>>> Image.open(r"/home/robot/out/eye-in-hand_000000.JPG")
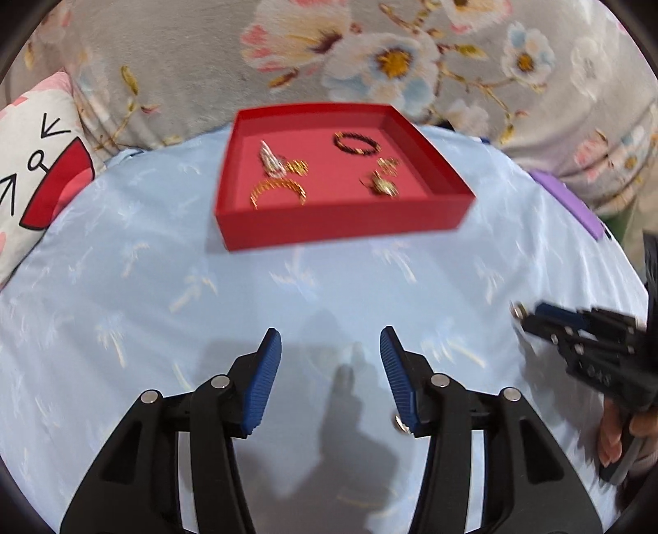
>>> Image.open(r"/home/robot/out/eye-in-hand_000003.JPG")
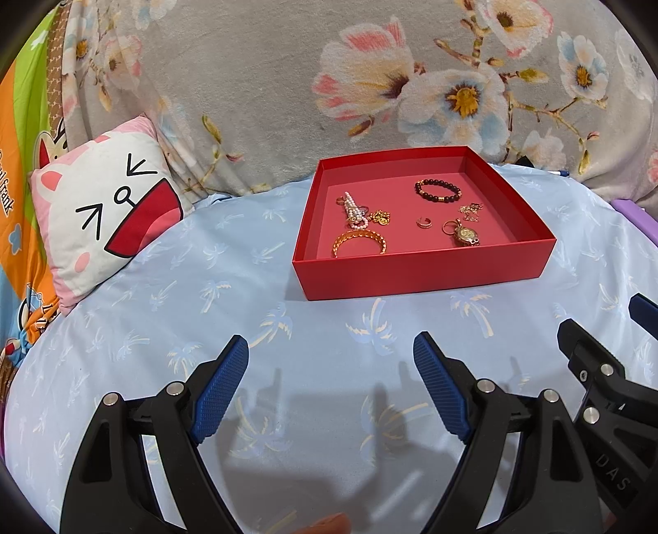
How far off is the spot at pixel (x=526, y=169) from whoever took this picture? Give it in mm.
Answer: 349 mm
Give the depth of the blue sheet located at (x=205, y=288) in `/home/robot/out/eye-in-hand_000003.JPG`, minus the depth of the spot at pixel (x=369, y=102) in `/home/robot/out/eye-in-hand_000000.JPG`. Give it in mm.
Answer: -134 mm
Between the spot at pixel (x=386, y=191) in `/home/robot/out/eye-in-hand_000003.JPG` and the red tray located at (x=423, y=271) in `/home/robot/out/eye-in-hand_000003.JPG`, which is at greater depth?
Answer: the spot at pixel (x=386, y=191) in `/home/robot/out/eye-in-hand_000003.JPG`
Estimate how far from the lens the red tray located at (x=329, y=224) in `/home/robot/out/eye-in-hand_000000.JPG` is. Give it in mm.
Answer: 208 mm
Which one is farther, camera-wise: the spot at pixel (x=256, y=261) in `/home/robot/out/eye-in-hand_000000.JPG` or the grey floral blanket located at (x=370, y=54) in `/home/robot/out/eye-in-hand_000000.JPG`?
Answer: the grey floral blanket located at (x=370, y=54) in `/home/robot/out/eye-in-hand_000000.JPG`
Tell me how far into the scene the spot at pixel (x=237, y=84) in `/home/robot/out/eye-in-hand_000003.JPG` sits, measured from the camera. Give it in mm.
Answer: 347 mm
